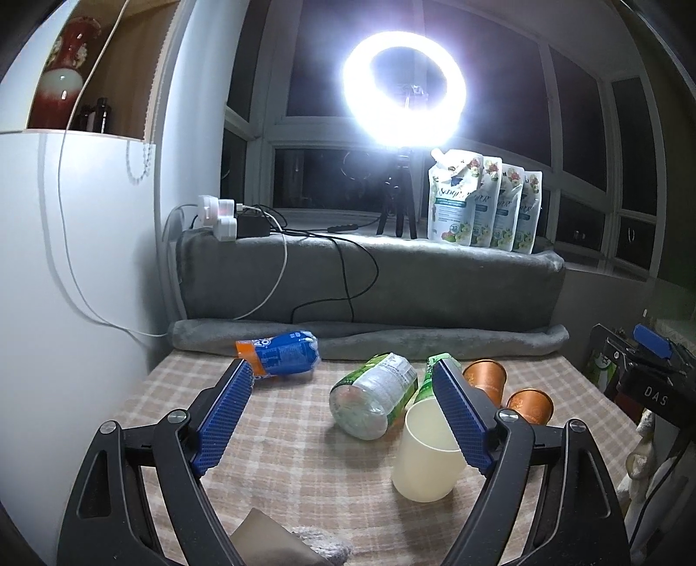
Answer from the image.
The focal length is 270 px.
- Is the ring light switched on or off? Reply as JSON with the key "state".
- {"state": "on"}
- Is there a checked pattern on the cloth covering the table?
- Yes, the cloth has a checked pattern.
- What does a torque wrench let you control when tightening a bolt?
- It lets you control how much twisting force is applied to the bolt.
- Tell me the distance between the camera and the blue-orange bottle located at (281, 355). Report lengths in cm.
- 37.4 centimetres
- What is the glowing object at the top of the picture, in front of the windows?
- It is a ring light on a tripod stand.
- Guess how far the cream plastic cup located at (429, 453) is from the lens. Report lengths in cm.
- 17.9 centimetres
